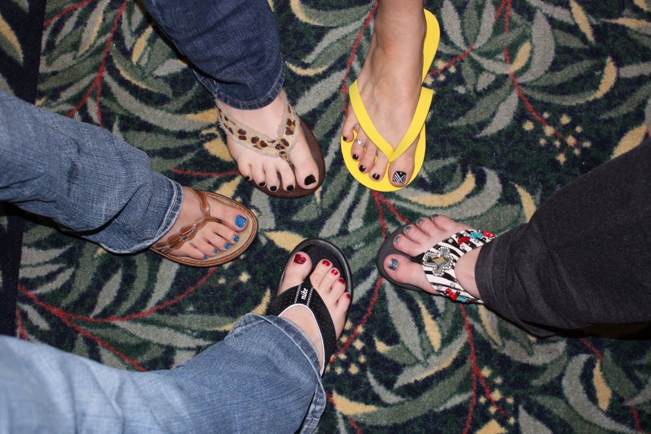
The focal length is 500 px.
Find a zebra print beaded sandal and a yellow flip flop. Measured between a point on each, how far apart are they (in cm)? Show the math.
Zebra print beaded sandal: pixel (439, 261), depth ≈ 60.1 cm
Yellow flip flop: pixel (413, 126), depth ≈ 61.0 cm
Gap across the image ≈ 16.8 cm
Depth gap = 61.0 − 60.1 = 0.9 cm
Distance = √(gap across the image² + depth gap²) = √(16.8² + 0.9²) = 16.8 cm
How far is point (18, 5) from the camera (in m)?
0.674
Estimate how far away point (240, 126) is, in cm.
59.1
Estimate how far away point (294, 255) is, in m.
0.633
